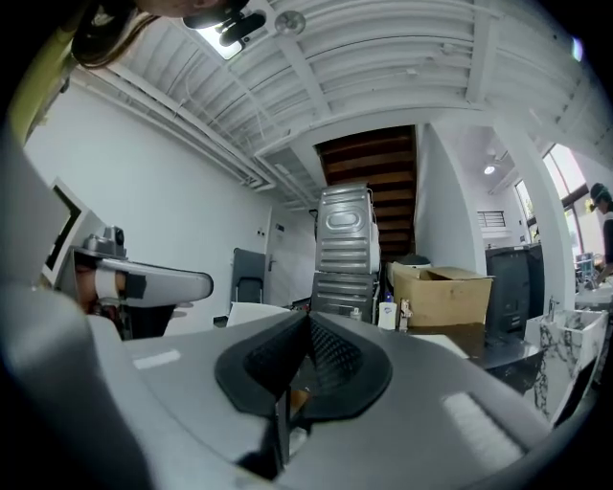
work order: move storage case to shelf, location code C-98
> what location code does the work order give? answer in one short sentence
the location code is C-98.
> Hey, which is nearer the camera, the white bottle at 386,314 or the surface at 331,245?
the white bottle at 386,314
> Compared with the surface at 226,153, is the surface at 266,229 closer to the camera? (Y/N)
N
> Quick one: depth of the surface at 333,270 (feet)? A rough figure will do.
approx. 4 feet
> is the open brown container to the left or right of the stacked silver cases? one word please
right
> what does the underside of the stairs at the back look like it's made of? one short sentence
it looks like it's made of dark brown wood.
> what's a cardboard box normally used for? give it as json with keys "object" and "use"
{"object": "cardboard box", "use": "storing or shipping things"}
